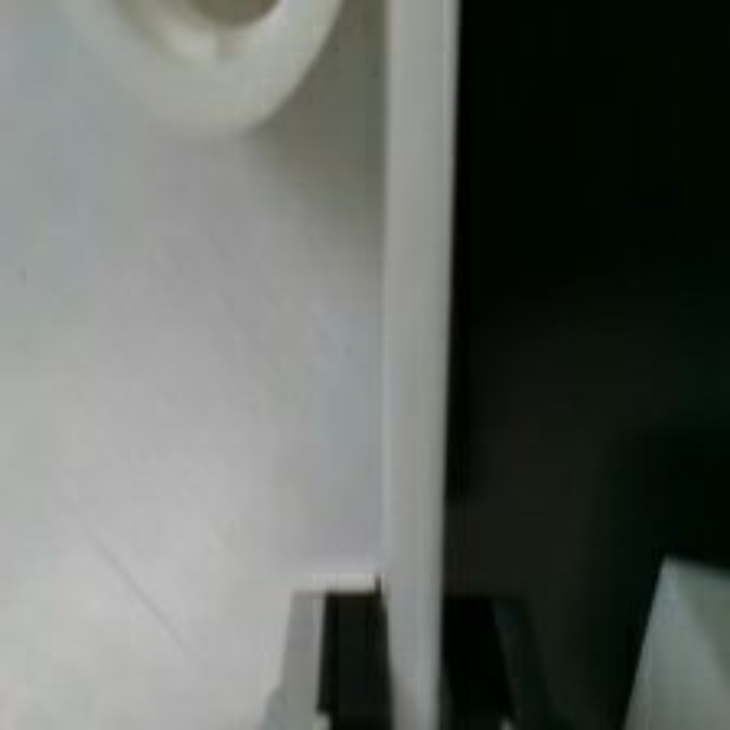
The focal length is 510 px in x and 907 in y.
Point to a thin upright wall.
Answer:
(415, 327)

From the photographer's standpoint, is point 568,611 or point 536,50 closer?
point 536,50

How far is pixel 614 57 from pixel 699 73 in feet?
0.05

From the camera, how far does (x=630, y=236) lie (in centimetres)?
9.0

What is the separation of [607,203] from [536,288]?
0.01 metres

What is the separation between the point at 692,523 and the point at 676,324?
2.4cm

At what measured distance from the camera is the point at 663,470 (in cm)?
9.9

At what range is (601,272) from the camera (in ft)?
0.30

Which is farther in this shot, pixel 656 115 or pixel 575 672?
pixel 575 672

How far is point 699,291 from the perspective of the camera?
9.2 cm

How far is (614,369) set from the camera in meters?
0.10

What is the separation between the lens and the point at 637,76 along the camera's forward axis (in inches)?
3.34

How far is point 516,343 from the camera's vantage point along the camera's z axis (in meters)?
0.09

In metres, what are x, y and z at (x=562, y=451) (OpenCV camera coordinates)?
(0.037, 0.010, 0.099)

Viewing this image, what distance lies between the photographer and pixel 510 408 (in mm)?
97

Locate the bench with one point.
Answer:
(206, 376)

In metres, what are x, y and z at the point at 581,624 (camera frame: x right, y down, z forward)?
(0.043, 0.031, 0.106)
